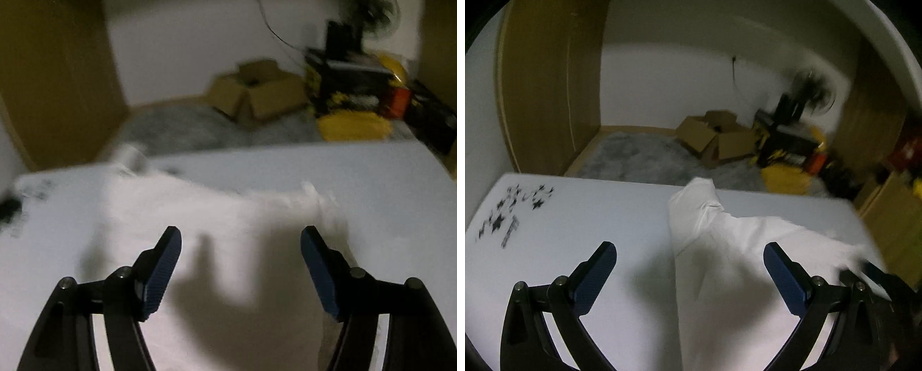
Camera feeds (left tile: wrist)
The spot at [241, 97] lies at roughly 103.2 cm from the camera.
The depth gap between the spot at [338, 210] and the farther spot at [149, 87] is 114.0 cm.
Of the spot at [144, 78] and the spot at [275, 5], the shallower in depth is the spot at [275, 5].
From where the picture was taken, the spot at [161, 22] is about 110.1 cm away.
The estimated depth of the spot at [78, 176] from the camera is 47.7 cm.
